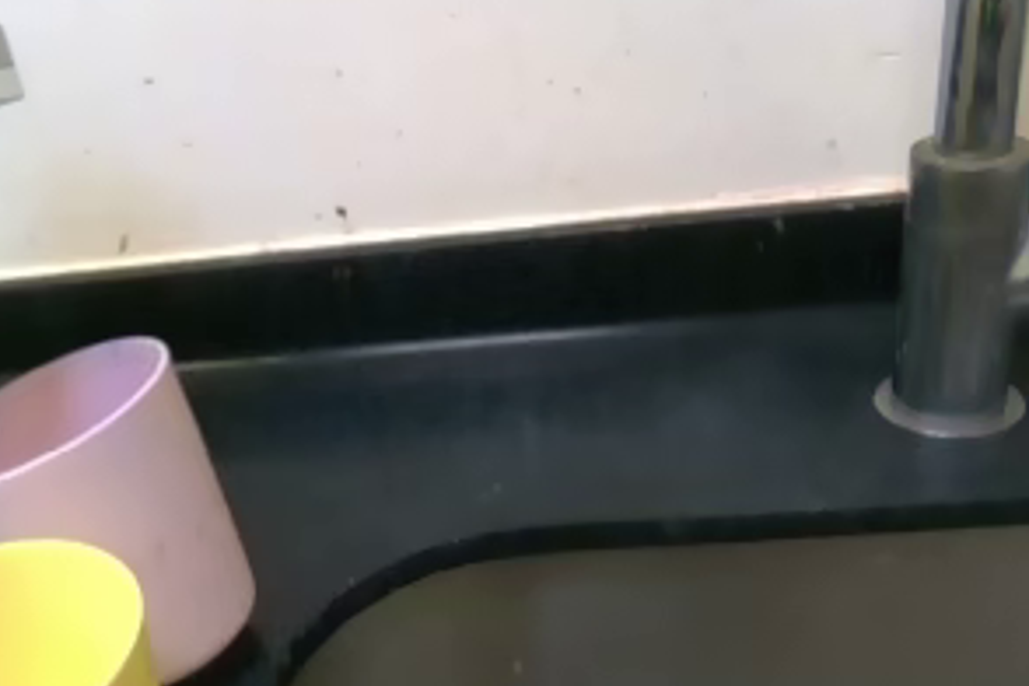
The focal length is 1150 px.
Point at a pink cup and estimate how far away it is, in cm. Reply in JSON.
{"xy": [92, 474], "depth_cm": 29.2}
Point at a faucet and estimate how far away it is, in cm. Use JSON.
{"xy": [995, 264], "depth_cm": 37.1}
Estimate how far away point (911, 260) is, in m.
0.385
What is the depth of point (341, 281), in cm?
49.7
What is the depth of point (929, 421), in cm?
40.2
